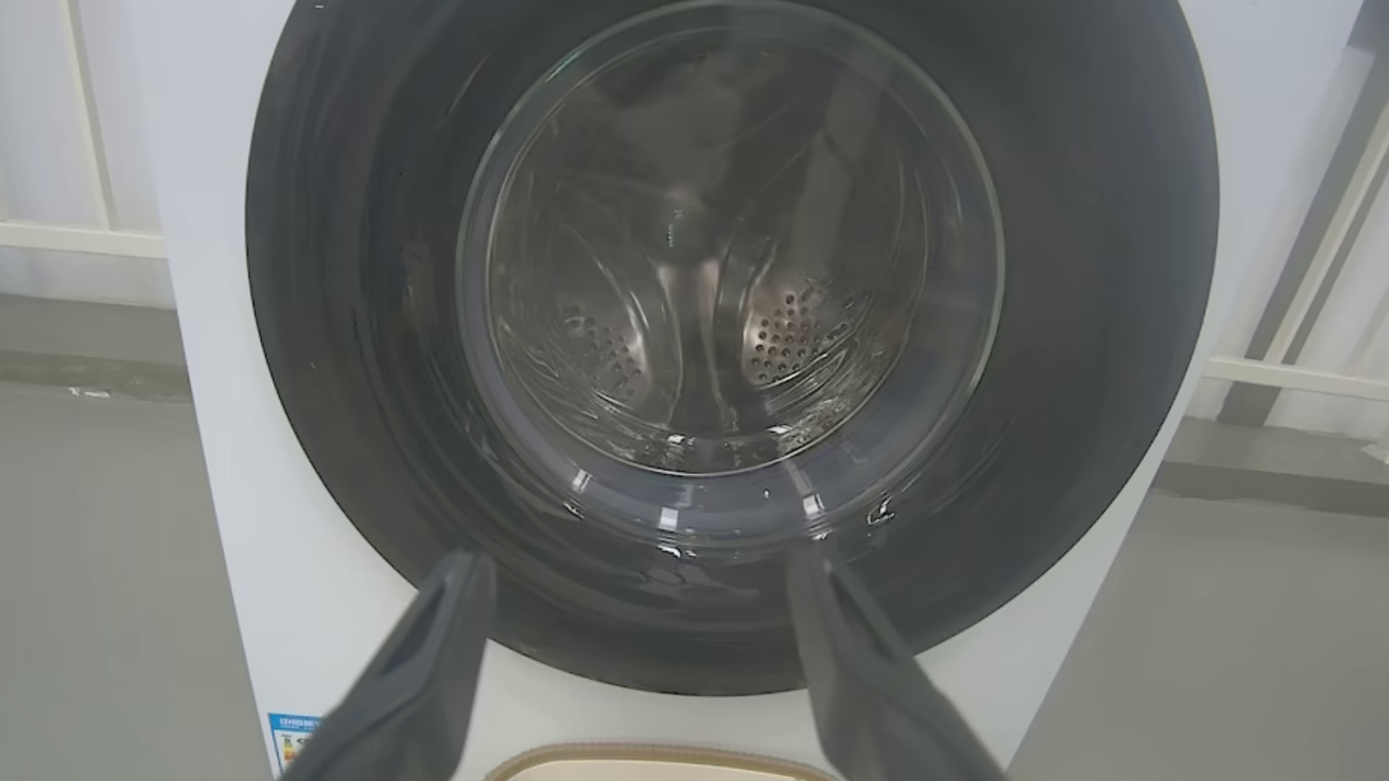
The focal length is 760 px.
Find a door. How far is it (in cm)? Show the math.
Location: (1088, 283)
Endpoints: (252, 298), (1206, 298)
Apparent size = 1206 - 252 = 954 px
Physical size: about 46.4 cm
Distance from the camera = focal length * physical size / apparent size = 760 * 46.4 / 954 = 37.0 cm
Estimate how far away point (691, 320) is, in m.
0.452
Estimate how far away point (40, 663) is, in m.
0.708
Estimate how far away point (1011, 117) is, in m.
0.346
